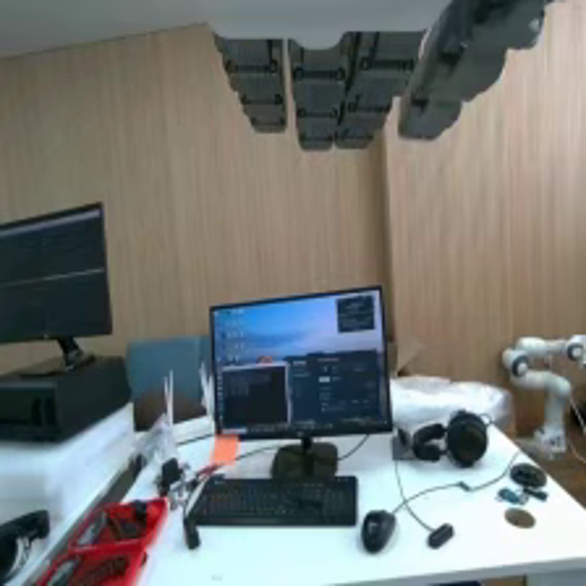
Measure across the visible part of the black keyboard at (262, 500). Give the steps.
Physical size: about 42.6 cm
Opposite edges: (197, 500), (354, 500)
Apparent size = 354 - 197 = 157 px
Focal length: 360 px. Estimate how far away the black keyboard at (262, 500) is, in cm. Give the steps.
Depth = focal length * physical size / apparent size = 360 * 42.6 / 157 = 97.7 cm
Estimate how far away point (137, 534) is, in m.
0.894
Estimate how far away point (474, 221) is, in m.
2.562
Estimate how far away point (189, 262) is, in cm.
284.6
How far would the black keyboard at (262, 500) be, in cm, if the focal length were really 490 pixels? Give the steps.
Depth = focal length * physical size / apparent size = 490 * 42.6 / 157 = 133.0 cm
